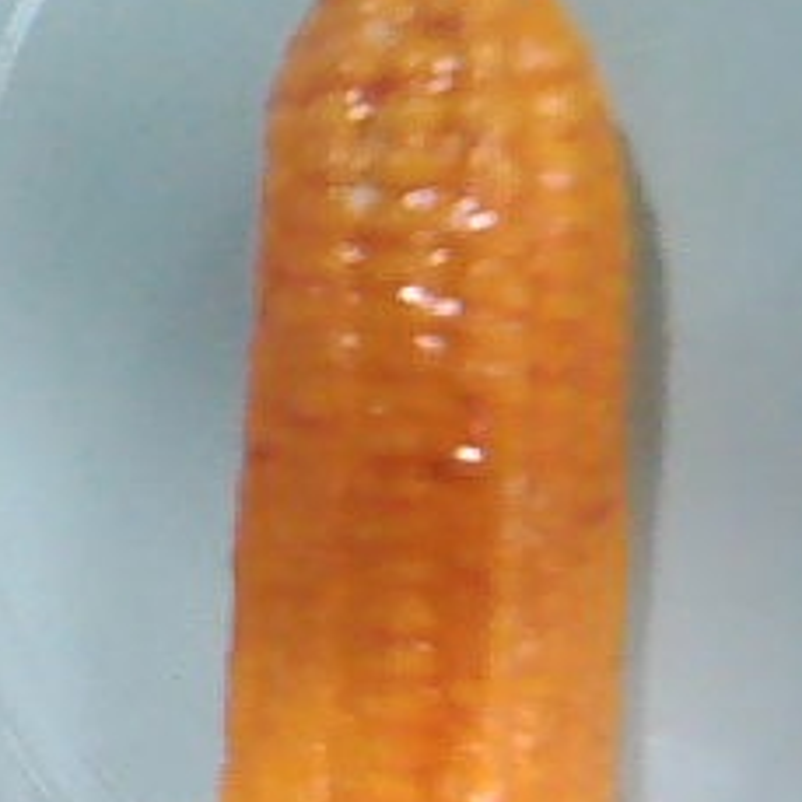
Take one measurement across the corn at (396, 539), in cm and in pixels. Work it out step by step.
Physical span: about 4.0 cm
Edge pixels: (238, 537), (624, 544)
Span in pixels = sqrt((624 - 238)^2 + (544 - 537)^2) = 386 px
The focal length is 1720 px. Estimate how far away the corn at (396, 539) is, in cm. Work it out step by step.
Depth = focal length * physical span / span in pixels = 1720 * 4.0 / 386 = 17.8 cm
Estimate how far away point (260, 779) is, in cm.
17.7
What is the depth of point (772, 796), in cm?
20.0
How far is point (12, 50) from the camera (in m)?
0.21
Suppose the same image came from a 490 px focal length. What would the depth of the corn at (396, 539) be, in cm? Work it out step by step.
Depth = focal length * physical span / span in pixels = 490 * 4.0 / 386 = 5.1 cm
